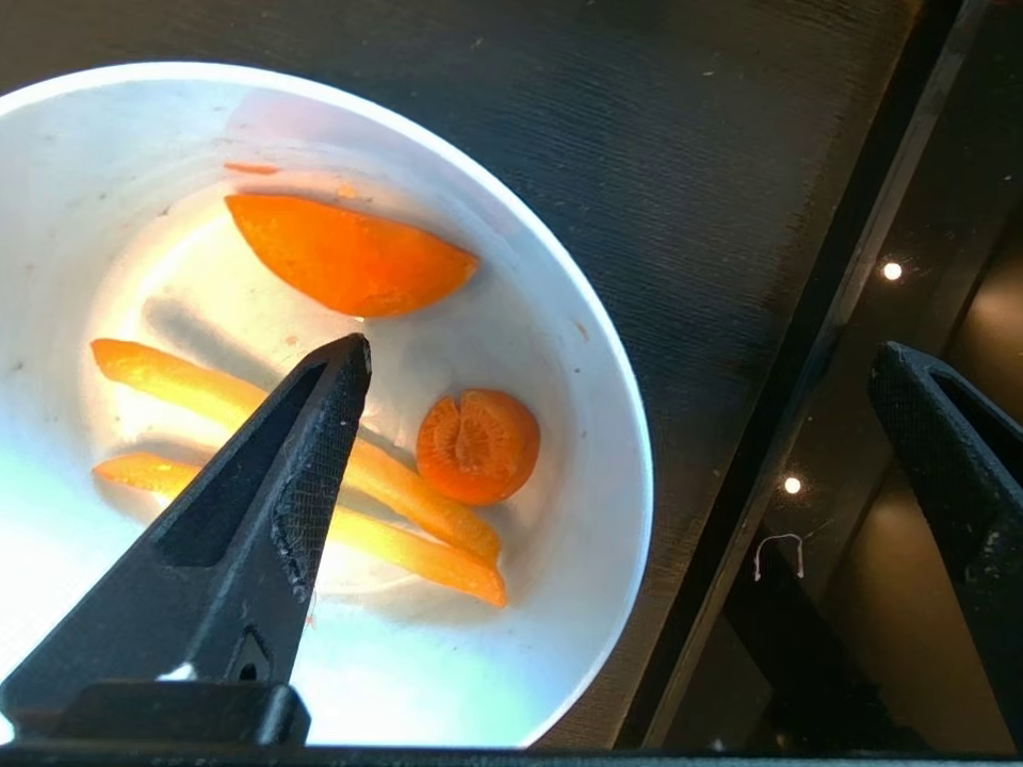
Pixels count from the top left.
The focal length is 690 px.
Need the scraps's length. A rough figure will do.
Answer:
About 42 millimeters
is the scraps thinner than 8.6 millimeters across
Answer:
No
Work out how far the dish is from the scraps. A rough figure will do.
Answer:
About 53 millimeters
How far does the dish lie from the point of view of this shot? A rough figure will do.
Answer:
About 112 millimeters
